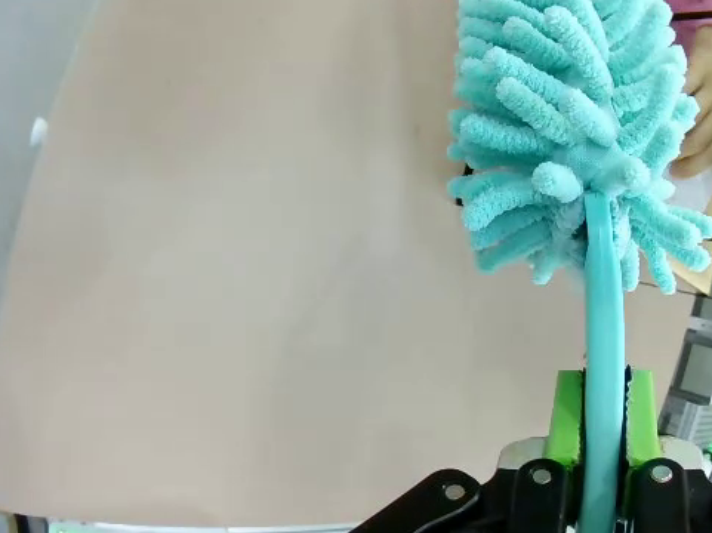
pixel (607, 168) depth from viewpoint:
13.8cm
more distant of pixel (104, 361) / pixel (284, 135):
Pixel (284, 135)
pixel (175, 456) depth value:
42.5cm
